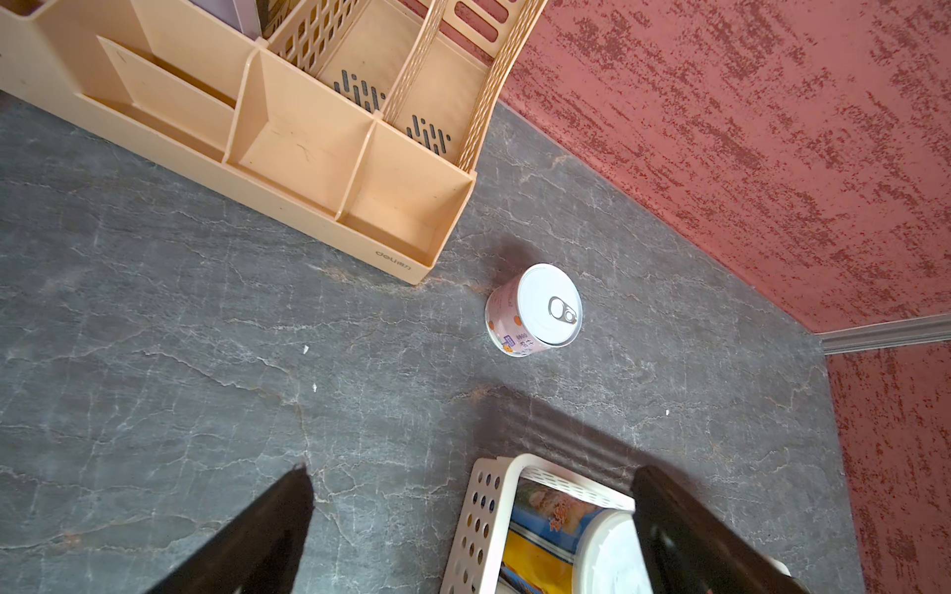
To get the tool pointing straight at the tan slotted file organizer at (328, 122), which way do I go and by how much? Give it in cm.
=> Approximately 10.7 centimetres left and 8.3 centimetres up.
Tell me how much farther the gripper must advance to line up with the chicken noodle can at (533, 308). Give it in cm.
=> It's 20.2 centimetres.
How far off is the tan slotted file organizer at (328, 122) from whoever took this picture? Give it in cm.
=> I'd say 24.9 centimetres.
left/right distance from the fingertips to the chicken noodle can at (533, 308)
Give it in cm.
=> 5.6 centimetres right to line up with the chicken noodle can at (533, 308).
